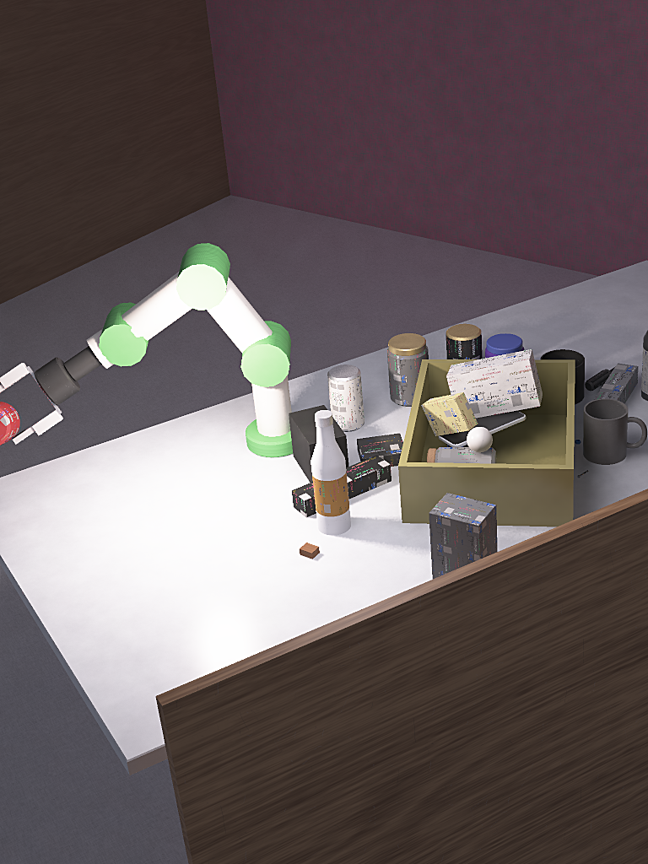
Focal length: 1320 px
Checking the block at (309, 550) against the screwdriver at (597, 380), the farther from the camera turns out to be the screwdriver.
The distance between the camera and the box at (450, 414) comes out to eight feet.
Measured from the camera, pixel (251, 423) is nine feet away.
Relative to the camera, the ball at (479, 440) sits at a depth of eight feet.
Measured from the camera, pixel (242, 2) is twenty feet away.
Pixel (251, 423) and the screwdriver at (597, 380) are two feet apart.
